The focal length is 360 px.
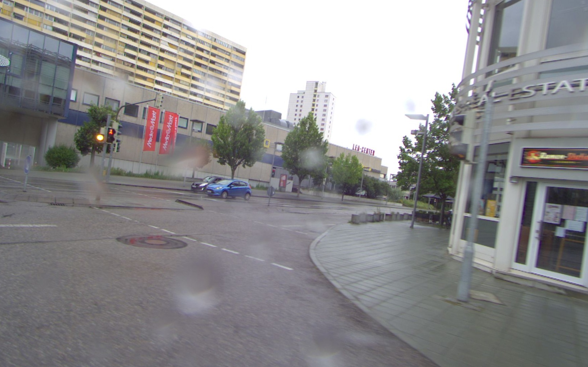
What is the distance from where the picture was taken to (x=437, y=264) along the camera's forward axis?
9322 mm

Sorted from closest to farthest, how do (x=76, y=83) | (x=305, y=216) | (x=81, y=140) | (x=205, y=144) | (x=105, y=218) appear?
(x=105, y=218) → (x=305, y=216) → (x=81, y=140) → (x=76, y=83) → (x=205, y=144)

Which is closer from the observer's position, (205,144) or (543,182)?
(543,182)

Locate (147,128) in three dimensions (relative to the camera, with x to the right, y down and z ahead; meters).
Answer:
(-16.86, -6.01, 39.91)

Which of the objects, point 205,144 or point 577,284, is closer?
point 577,284

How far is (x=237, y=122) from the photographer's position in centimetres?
3685

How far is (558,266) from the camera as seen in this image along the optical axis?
385 inches

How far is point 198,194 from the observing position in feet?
86.6

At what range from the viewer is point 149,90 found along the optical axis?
46.0 meters

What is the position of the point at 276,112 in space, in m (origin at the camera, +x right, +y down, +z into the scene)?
(-3.68, -13.99, 72.87)

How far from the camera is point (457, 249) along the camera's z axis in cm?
1068

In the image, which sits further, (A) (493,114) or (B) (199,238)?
(B) (199,238)

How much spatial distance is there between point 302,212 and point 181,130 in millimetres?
32579

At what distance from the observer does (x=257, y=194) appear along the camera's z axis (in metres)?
39.7

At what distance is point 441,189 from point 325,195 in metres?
37.3

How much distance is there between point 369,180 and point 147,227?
6391 centimetres

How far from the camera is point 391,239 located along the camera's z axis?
13.5 meters

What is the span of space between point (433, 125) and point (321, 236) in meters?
15.8

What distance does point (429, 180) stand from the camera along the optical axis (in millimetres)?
27430

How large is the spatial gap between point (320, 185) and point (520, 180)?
52.2 m

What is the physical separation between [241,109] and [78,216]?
2934 cm

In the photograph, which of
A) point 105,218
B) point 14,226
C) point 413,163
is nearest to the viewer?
point 14,226

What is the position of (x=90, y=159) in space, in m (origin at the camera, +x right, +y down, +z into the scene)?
(-24.67, -2.84, 41.83)
